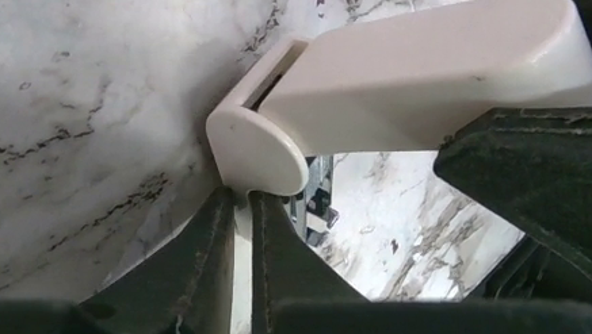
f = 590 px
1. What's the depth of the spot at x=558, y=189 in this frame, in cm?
8.4 centimeters
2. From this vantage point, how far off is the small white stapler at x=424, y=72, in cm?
9.0 centimeters
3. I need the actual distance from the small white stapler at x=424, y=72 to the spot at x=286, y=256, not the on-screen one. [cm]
3.7 centimeters
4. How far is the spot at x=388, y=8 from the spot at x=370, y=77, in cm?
10.4 centimeters
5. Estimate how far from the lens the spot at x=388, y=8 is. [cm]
19.3 centimeters
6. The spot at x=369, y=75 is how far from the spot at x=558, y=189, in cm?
3.4 centimeters
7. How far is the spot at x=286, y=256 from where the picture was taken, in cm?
9.7 centimeters
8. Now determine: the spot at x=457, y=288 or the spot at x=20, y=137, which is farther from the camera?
the spot at x=457, y=288
